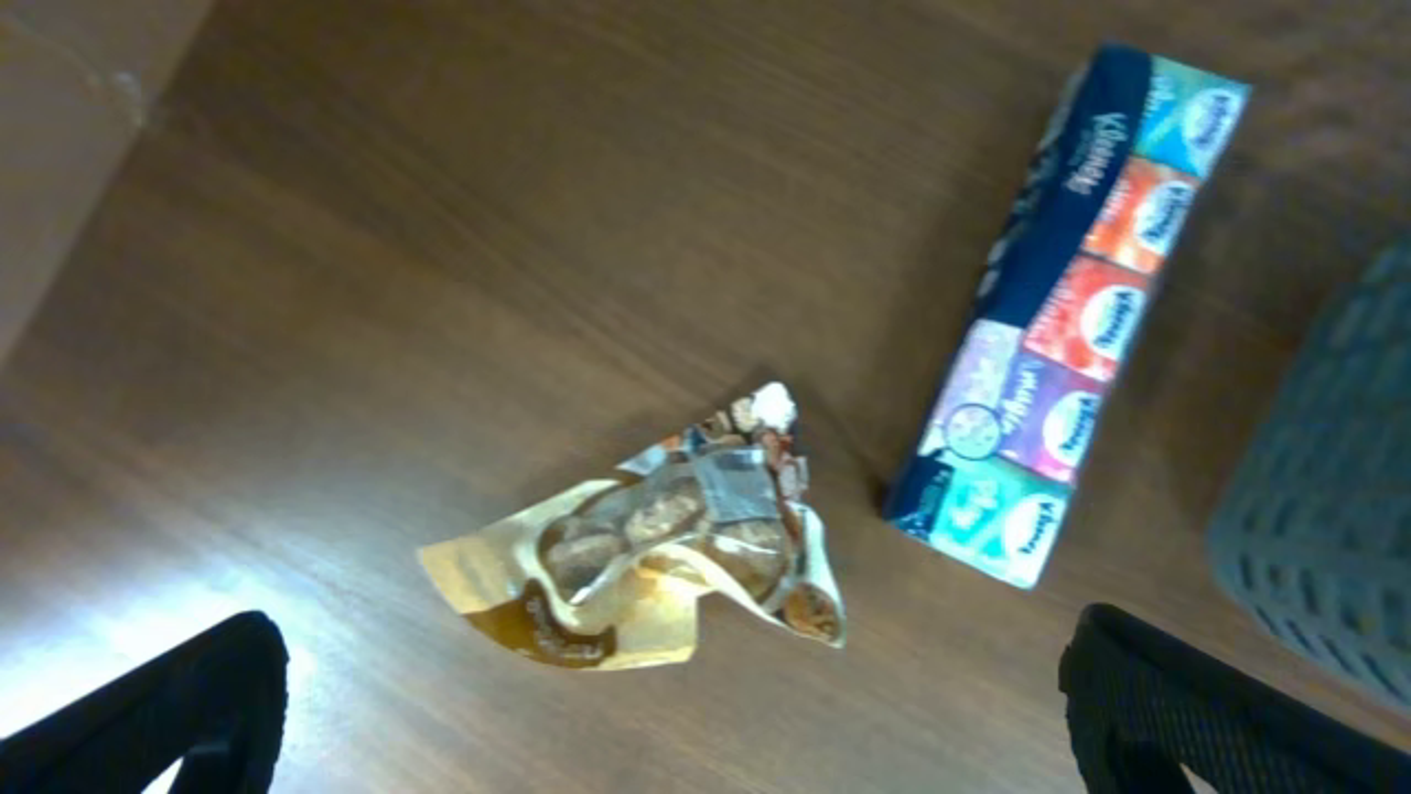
### Say someone nudges the colourful tissue pack straight away from the middle of the picture. Would it slide left or right?
right

### Before grasping, the arm should get the colourful tissue pack into the image centre. Should the camera yaw right or left?
right

